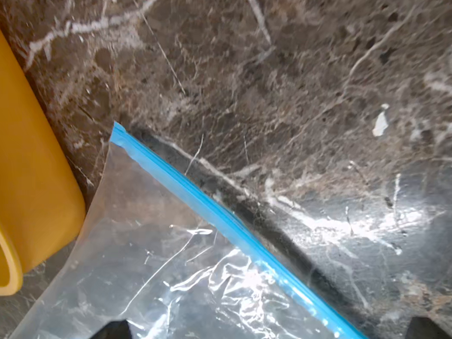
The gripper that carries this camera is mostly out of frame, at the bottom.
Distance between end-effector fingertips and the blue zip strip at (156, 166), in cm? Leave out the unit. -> 14.2
